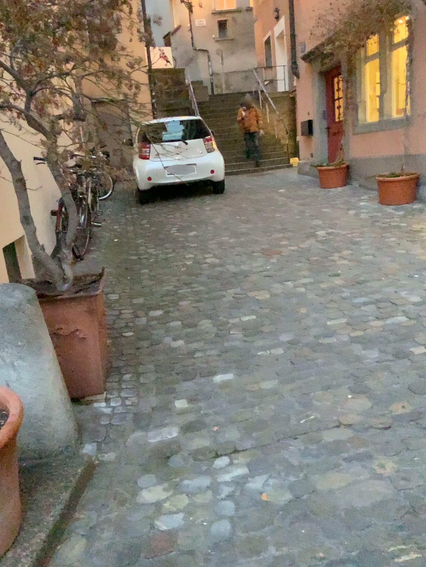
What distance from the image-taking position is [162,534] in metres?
1.59

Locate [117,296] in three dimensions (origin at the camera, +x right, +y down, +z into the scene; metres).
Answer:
(-0.79, 0.16, 3.94)

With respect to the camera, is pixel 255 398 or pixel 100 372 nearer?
pixel 255 398

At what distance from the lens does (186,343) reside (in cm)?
300

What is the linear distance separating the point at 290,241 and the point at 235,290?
4.69 ft

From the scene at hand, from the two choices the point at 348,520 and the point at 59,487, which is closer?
the point at 348,520

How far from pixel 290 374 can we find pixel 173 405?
0.64 metres

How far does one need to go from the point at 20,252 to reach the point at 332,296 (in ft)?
8.18

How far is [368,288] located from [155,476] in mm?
2249

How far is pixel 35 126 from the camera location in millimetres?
1555

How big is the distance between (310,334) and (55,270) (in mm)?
1547

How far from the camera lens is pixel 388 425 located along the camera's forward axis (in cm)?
197

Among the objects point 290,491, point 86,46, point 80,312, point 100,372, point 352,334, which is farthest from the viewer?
point 352,334

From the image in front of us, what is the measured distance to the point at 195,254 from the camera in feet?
16.1

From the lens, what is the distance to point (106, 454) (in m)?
2.02

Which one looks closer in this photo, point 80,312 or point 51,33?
point 51,33

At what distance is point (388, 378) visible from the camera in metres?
2.31

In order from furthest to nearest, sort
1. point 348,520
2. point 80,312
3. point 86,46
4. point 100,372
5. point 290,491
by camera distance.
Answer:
point 100,372 > point 80,312 > point 86,46 > point 290,491 > point 348,520

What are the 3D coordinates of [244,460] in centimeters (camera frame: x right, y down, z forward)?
(13, 73, 187)

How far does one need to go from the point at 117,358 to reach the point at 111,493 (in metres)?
1.15

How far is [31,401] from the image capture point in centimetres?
187

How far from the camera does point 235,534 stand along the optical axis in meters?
1.53

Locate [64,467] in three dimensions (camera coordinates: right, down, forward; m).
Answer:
(-0.59, 0.76, 1.86)
